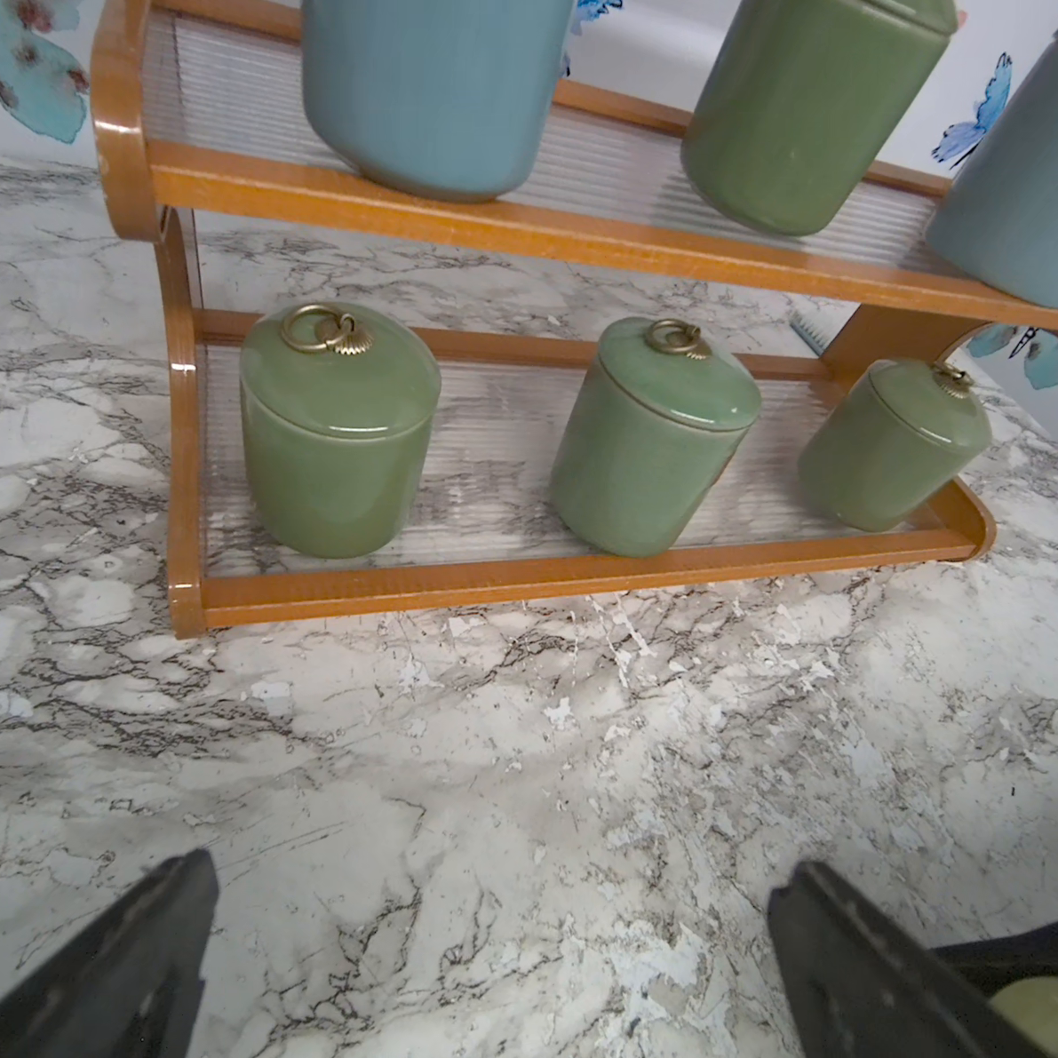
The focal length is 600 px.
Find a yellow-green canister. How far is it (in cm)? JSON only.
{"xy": [667, 401], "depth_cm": 25.2}
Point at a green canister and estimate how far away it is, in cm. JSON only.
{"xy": [903, 431], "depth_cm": 33.1}
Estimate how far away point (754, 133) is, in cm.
23.2
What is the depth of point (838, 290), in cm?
24.3
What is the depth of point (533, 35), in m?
0.16
